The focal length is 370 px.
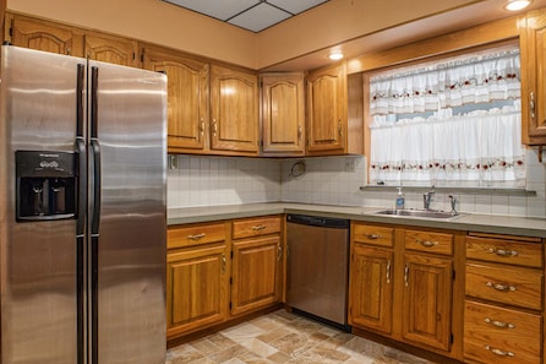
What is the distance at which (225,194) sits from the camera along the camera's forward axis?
3.71 m

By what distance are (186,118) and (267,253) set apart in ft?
4.37

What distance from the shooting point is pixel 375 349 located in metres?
2.75

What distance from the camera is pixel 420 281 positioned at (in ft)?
8.59

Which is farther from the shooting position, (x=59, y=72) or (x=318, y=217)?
(x=318, y=217)

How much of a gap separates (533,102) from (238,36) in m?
2.32

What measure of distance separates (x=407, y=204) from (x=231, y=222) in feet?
4.85

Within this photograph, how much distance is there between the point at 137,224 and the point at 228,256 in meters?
0.97

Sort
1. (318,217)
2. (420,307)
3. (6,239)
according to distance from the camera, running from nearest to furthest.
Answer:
(6,239) → (420,307) → (318,217)

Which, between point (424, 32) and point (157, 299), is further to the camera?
point (424, 32)

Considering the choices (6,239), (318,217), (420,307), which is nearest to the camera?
(6,239)

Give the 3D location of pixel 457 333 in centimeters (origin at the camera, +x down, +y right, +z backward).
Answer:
(94, 112, -246)

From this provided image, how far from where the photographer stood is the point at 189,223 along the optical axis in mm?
2619

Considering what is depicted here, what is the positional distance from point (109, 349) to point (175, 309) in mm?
608

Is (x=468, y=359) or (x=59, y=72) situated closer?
(x=59, y=72)

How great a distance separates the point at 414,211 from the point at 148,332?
2.22 m

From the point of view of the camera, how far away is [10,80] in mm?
1651

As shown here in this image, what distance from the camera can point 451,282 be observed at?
249 centimetres

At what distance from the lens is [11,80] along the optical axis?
1653mm

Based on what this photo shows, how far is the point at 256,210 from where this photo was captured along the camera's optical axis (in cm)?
312

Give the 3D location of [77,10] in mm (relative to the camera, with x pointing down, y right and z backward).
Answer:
(-1176, -1341, -2413)

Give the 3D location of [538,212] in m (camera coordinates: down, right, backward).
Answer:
(0.20, 1.74, -2.70)

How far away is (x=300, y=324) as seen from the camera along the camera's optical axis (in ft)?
10.3
